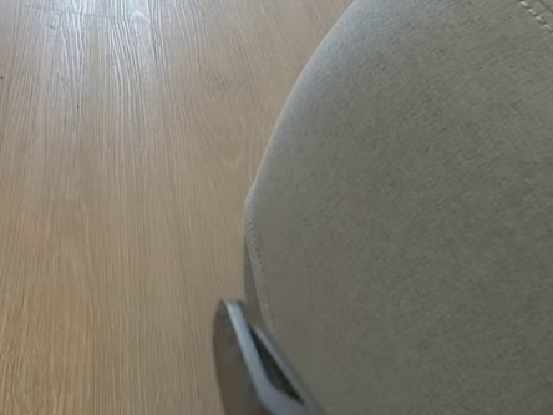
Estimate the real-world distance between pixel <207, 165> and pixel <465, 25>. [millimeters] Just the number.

401

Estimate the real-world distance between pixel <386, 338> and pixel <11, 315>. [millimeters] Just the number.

297

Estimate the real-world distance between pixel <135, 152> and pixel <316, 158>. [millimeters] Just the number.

325

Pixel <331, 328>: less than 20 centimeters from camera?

Nope

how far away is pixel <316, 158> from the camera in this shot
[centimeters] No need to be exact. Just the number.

36

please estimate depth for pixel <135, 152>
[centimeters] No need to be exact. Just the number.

64

